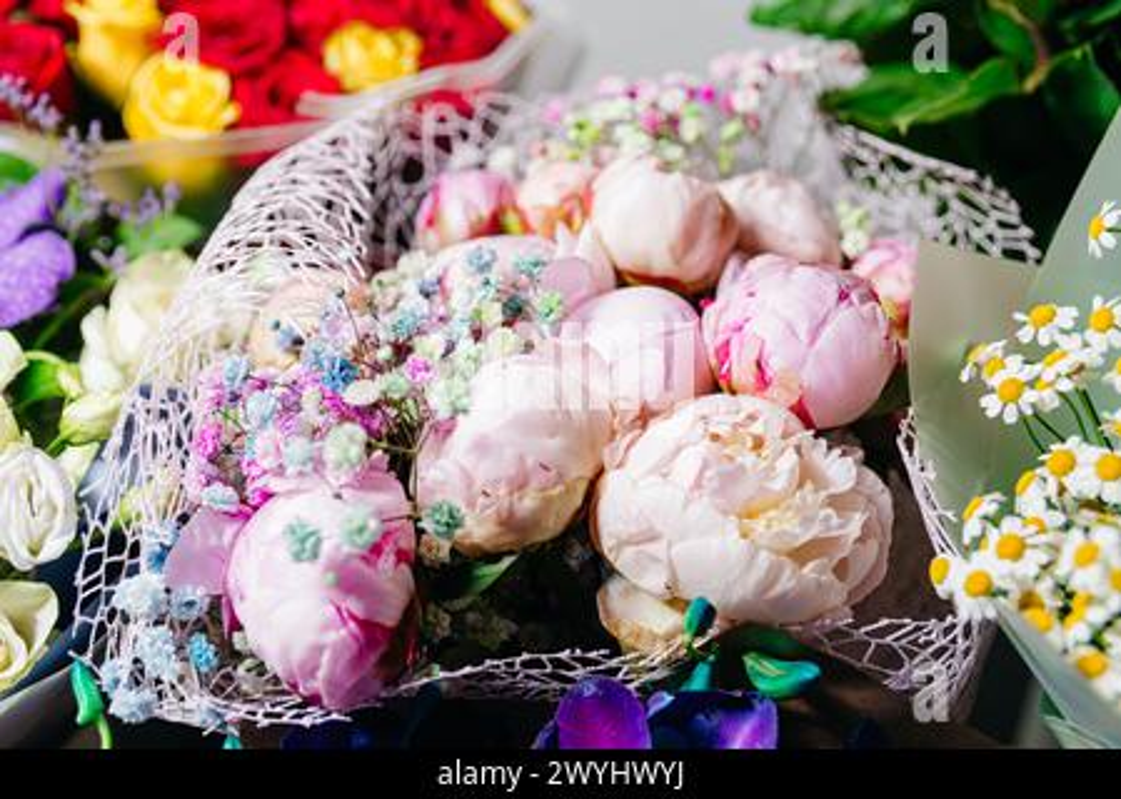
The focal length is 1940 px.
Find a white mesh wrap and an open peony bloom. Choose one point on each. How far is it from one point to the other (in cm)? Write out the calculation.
White mesh wrap: at (363, 233), depth ≈ 78.1 cm
Open peony bloom: at (742, 515), depth ≈ 61.7 cm
Gap in the image plane ≈ 17.3 cm
Depth gap = 78.1 - 61.7 = 16.4 cm
Straight-line distance = sqrt(gap in the image plane^2 + depth gap^2) = sqrt(17.3^2 + 16.4^2) = 23.8 cm
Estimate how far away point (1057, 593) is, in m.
0.59
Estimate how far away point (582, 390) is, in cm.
64.0
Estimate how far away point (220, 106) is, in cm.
93.5
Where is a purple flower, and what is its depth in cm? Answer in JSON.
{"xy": [660, 720], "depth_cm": 61.1}
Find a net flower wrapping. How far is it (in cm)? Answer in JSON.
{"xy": [325, 298], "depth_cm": 68.4}
